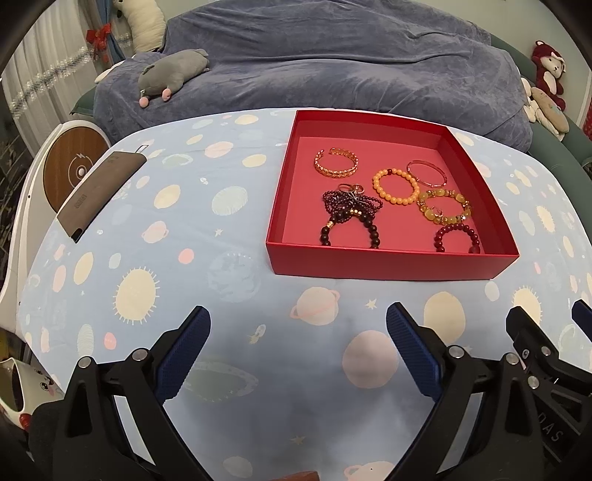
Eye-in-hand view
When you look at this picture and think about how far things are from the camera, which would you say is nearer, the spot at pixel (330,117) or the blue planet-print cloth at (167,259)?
The blue planet-print cloth at (167,259) is closest.

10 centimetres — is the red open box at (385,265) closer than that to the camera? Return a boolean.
false

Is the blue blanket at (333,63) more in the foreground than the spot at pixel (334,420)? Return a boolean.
false

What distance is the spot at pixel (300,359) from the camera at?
Looks like 16.4 centimetres.

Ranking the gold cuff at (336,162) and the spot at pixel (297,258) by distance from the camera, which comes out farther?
Looks like the gold cuff at (336,162).

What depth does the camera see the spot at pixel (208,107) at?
Somewhere near 75.9 centimetres.

